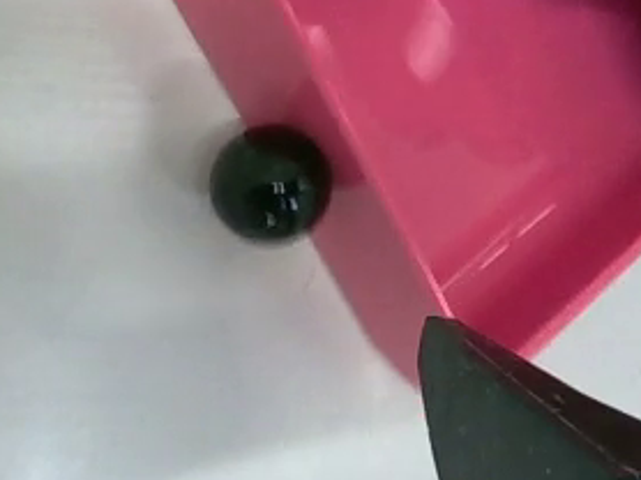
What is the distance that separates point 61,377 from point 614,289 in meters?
0.216

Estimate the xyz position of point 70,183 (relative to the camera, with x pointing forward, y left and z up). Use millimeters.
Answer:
(219, 62, 14)

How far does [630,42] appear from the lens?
0.302m

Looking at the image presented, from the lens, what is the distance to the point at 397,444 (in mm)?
295

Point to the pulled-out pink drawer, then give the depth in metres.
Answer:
[450, 68], 0.272 metres

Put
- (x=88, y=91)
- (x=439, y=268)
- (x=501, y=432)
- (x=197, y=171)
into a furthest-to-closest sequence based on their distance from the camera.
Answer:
(x=439, y=268) > (x=197, y=171) > (x=88, y=91) > (x=501, y=432)

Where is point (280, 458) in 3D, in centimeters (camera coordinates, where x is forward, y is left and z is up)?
(26.7, 1.2, -6.4)

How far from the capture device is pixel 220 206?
21.8cm

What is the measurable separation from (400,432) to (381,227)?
9.8 cm

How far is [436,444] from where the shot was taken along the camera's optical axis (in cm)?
14.4

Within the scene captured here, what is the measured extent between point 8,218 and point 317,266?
0.094 m

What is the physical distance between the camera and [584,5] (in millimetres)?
292

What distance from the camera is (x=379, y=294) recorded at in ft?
0.825

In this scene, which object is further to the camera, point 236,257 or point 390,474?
point 390,474

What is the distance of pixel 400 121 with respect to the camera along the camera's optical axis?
0.868ft

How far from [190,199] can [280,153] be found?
0.037 m

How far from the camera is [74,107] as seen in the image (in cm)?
21.8

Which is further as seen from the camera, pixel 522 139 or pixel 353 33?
pixel 522 139
